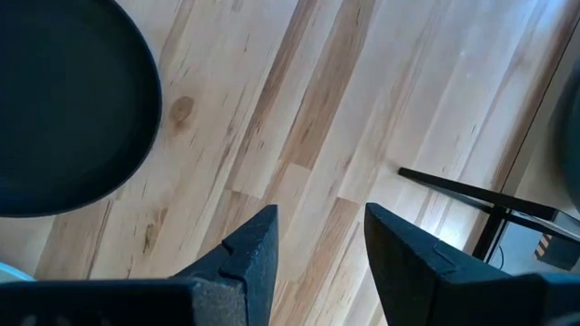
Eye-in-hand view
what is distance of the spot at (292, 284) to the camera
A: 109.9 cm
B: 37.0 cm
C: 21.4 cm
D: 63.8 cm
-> B
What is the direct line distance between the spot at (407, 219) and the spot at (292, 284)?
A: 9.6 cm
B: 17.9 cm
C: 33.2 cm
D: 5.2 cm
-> B
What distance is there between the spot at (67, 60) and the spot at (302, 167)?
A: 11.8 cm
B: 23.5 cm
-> B
